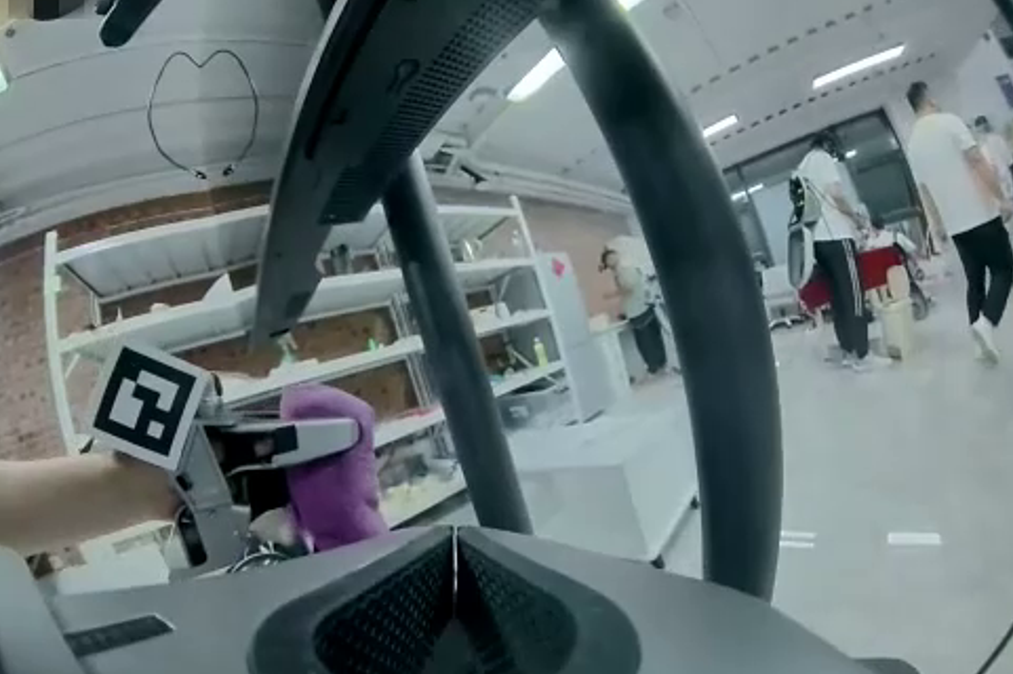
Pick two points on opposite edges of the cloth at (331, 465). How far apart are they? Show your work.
True size ~ 7.1 cm
Edges: (287, 470), (373, 461)
Apparent size = sqrt((373 - 287)**2 + (470 - 461)**2) = 86 px
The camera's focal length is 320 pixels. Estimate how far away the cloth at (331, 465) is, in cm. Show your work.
Depth = focal length * true size / apparent size = 320 * 7.1 / 86 = 26.4 cm
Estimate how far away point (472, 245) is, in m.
2.24
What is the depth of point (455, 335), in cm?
27.8
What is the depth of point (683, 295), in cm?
13.7
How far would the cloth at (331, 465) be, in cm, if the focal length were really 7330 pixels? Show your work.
Depth = focal length * true size / apparent size = 7330 * 7.1 / 86 = 605.2 cm
